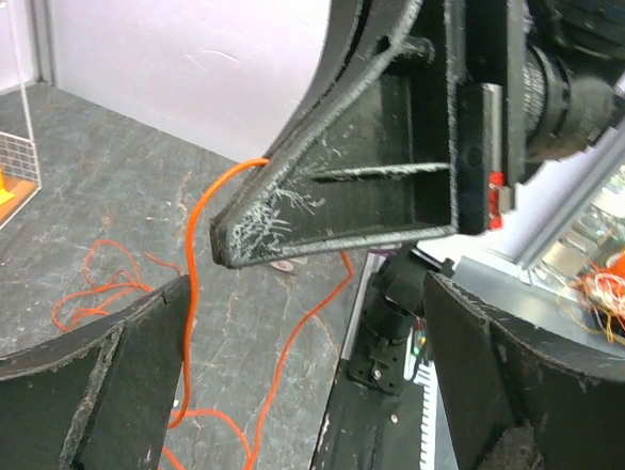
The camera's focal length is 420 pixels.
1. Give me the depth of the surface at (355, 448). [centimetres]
44.1 cm.
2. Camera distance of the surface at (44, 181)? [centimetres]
60.3 cm.
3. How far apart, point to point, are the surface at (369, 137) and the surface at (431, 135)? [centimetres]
2.3 cm.
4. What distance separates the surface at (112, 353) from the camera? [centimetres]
8.9 cm.
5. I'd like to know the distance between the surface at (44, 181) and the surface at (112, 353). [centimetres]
62.9 cm.
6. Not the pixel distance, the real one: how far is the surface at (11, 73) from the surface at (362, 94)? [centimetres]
90.2 cm.
